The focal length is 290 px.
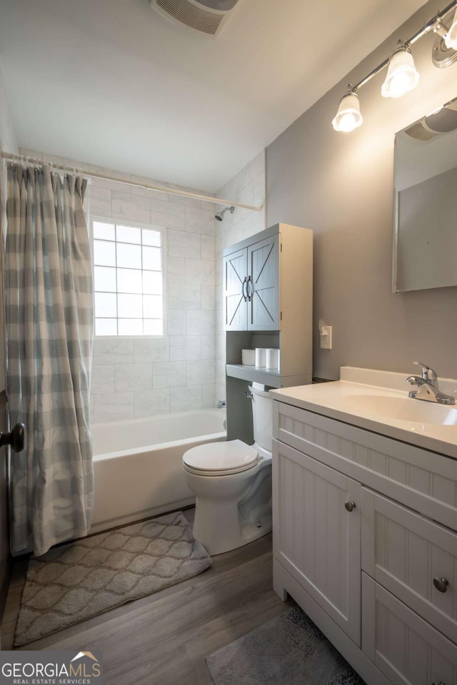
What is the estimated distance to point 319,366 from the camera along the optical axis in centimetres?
176

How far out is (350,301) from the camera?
5.16 feet

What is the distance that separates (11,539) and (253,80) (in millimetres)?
2709

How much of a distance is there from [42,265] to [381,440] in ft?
5.62

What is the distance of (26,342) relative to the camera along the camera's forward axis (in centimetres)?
151

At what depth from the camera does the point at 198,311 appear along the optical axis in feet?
9.77

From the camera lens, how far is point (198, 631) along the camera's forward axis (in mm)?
1168

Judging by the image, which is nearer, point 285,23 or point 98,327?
point 285,23

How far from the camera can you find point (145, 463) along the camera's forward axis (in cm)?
184

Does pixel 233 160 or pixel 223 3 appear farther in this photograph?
pixel 233 160

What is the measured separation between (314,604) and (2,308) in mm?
1788

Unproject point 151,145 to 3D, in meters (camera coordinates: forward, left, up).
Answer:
(2.20, 0.58, 1.46)

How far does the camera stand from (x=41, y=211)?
5.20 feet

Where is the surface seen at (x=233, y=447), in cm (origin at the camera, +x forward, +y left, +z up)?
(181, -3, -64)

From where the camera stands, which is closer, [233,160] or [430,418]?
[430,418]

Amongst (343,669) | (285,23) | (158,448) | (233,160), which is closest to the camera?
(343,669)

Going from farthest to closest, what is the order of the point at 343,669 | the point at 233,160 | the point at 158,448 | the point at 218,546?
the point at 233,160 → the point at 158,448 → the point at 218,546 → the point at 343,669

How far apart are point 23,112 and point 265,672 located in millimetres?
3063

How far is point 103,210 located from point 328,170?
185cm

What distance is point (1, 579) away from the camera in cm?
123

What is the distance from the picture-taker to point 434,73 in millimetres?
1181

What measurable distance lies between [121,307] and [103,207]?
2.81ft

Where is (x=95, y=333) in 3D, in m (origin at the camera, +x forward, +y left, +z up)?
(2.53, 1.14, 0.08)
